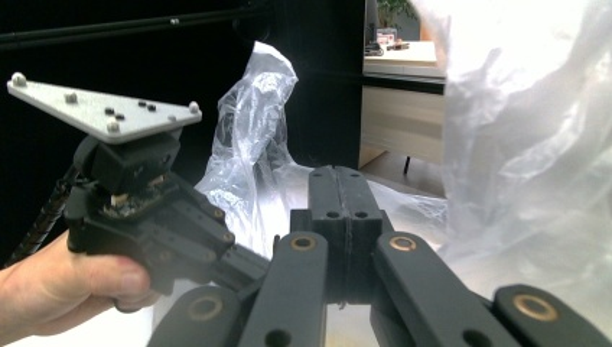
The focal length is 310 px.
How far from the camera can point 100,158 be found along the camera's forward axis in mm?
169

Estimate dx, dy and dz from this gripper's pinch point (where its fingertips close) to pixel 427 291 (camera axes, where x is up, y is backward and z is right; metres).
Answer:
(-0.014, 0.057, 0.013)

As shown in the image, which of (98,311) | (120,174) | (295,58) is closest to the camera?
(120,174)

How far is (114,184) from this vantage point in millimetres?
172

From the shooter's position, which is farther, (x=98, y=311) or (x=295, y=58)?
(x=295, y=58)

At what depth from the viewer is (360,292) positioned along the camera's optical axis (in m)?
0.08

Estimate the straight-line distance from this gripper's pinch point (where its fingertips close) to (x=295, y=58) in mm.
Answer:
1442

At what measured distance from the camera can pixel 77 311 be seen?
22.1 centimetres

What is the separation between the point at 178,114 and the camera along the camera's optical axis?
0.19m

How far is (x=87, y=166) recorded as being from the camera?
0.583 feet

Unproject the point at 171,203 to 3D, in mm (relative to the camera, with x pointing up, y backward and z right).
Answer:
(-20, -204, -88)

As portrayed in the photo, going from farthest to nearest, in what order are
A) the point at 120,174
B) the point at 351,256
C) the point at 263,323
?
the point at 120,174, the point at 351,256, the point at 263,323

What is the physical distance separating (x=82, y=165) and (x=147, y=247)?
0.06m

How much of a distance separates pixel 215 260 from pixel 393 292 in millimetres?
140

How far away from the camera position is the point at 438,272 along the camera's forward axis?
60mm

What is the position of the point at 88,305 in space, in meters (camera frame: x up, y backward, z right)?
(-0.096, -0.224, -0.156)

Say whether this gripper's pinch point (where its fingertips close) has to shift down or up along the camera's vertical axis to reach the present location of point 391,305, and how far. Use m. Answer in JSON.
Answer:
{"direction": "down", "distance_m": 0.022}

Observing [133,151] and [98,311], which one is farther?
[98,311]

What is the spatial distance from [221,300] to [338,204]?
0.04 metres

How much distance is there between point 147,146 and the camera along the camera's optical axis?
178 millimetres

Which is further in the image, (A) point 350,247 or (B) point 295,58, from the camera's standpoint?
(B) point 295,58

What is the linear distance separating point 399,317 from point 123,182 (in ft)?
0.54

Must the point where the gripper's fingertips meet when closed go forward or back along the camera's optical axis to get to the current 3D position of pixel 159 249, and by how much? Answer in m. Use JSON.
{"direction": "forward", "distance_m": 0.061}

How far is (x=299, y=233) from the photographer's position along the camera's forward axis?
0.248ft

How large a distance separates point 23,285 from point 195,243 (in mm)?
111

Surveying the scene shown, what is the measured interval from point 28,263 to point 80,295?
0.05 meters

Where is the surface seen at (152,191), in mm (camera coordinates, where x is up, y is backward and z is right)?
(-12, -200, -98)
